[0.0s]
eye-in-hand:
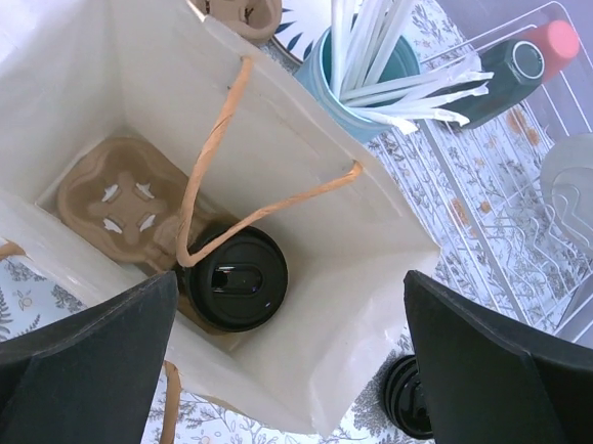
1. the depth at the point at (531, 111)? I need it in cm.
65.2cm.
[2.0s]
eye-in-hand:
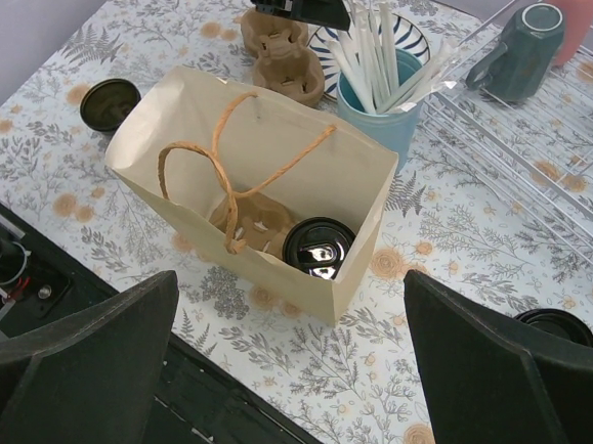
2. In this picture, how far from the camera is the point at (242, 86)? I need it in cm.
34.3cm.
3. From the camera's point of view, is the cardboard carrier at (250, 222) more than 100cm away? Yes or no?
No.
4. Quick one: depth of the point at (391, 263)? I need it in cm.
54.7cm.
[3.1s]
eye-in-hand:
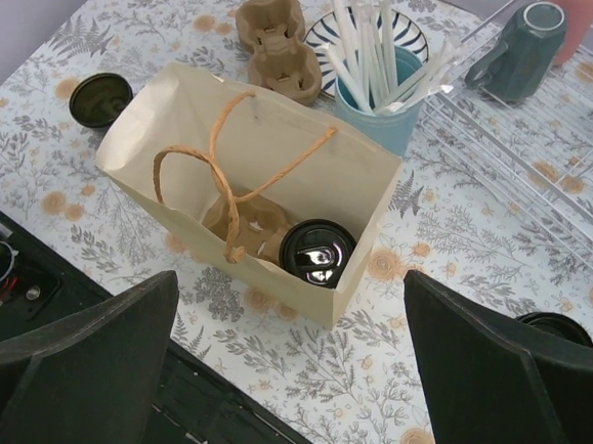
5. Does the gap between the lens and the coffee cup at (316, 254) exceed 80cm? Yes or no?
No.
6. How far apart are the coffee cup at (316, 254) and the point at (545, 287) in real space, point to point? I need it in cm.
31.4cm.
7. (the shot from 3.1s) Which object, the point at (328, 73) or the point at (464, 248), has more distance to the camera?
The point at (328, 73).
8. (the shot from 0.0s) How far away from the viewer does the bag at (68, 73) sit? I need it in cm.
21.3cm.
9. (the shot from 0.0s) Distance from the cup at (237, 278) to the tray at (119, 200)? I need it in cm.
14.8cm.
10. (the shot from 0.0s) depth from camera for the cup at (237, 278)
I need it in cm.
32.0cm.
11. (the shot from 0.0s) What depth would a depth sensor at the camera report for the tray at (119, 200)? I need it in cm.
37.7cm.
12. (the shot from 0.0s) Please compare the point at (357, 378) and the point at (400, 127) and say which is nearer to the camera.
The point at (357, 378).
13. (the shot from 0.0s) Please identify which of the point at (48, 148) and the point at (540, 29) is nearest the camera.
The point at (48, 148).
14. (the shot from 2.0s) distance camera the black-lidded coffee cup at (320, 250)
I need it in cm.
43.8cm.
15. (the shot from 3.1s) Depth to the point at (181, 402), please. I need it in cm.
49.7cm.
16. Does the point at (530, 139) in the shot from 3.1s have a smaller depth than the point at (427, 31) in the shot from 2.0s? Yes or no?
Yes.
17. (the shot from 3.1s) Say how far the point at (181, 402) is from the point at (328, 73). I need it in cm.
52.9cm.
